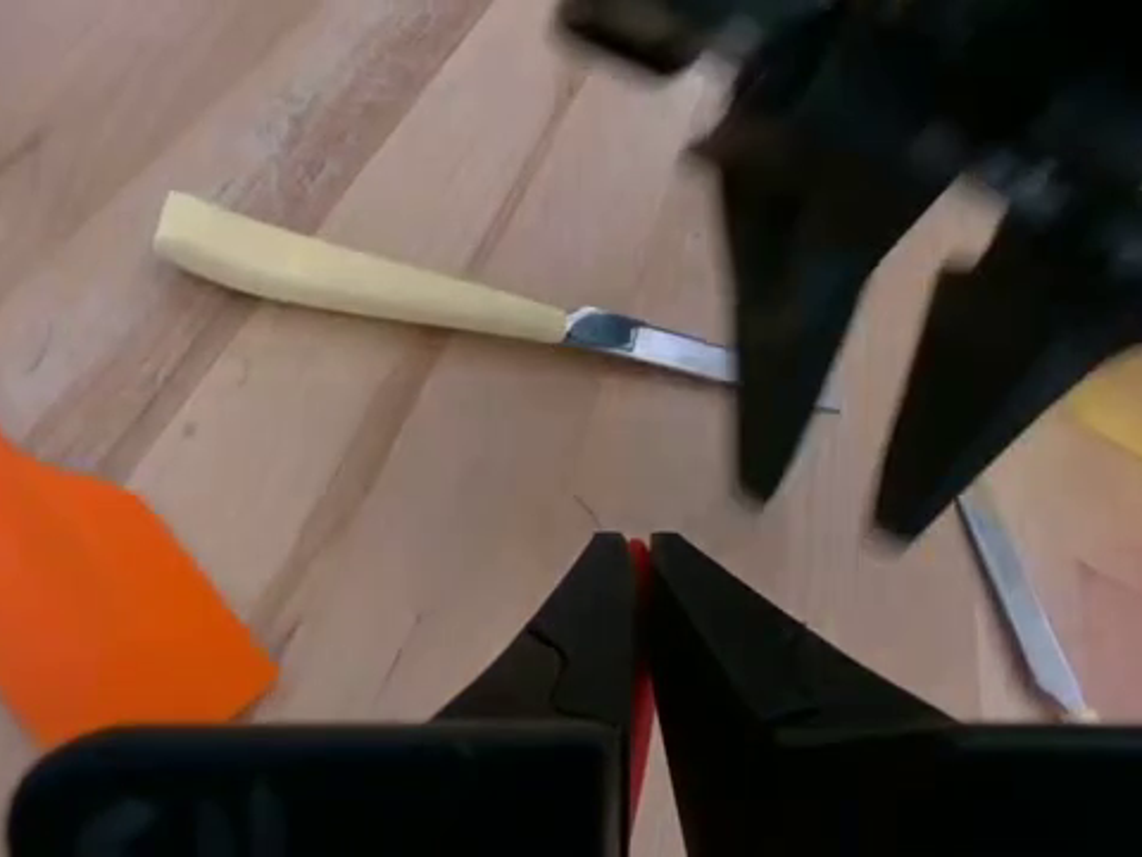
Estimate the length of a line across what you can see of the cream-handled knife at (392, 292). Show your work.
Actual span ≈ 16.1 cm
Opposite edges: (157, 227), (707, 380)
Apparent span = √((707 - 157)² + (380 - 227)²) = 571 px
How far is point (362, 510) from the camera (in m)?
0.183
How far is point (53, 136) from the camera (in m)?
0.200
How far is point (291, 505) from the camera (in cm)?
17.7
